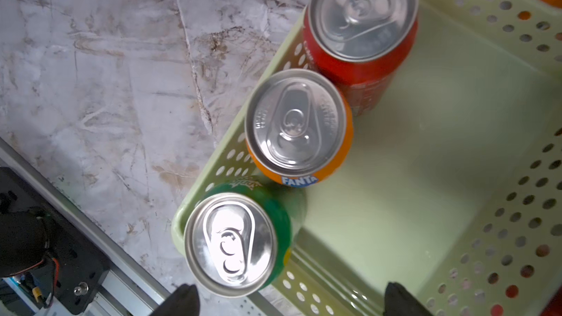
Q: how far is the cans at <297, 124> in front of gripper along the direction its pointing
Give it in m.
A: ~0.057 metres.
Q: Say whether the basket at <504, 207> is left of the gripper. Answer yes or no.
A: No.
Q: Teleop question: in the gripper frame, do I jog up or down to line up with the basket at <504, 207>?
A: Down.
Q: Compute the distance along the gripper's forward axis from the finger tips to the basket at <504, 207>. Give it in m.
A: ~0.092 metres.
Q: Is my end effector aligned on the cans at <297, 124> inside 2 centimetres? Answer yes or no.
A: No.
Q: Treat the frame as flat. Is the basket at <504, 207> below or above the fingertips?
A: Above.
